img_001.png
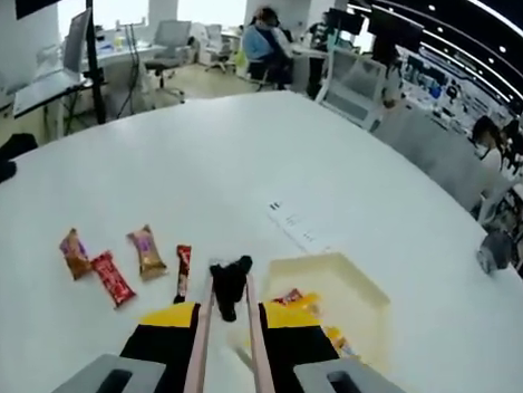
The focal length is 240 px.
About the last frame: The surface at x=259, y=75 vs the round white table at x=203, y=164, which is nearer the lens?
round white table at x=203, y=164
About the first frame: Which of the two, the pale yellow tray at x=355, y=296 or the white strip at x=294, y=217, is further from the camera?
white strip
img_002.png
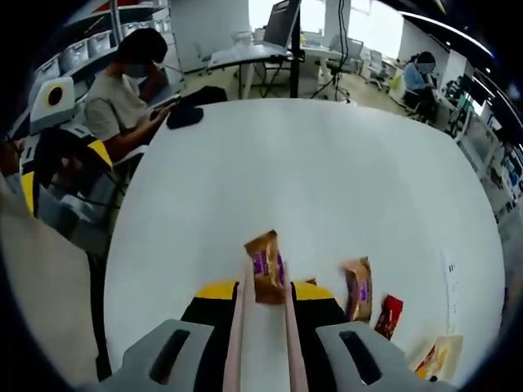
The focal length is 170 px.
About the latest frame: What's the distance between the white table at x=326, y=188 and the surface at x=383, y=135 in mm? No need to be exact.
255
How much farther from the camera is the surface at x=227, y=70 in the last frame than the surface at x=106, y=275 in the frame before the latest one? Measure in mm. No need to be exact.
2614
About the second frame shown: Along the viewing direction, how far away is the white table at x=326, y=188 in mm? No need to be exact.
244
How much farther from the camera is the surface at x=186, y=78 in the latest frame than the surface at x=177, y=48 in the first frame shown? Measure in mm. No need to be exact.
845
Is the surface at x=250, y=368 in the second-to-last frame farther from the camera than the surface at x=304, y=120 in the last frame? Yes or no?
no
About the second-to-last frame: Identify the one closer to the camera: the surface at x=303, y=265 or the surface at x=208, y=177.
surface at x=303, y=265
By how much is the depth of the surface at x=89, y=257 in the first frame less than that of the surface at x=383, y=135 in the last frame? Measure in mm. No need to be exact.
61
